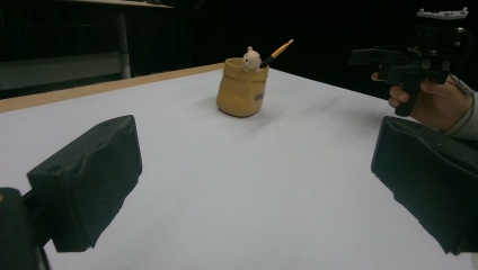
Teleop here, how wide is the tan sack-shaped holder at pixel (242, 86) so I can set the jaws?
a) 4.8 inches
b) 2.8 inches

b

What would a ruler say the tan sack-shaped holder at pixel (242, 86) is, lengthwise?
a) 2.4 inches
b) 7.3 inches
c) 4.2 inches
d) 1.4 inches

c

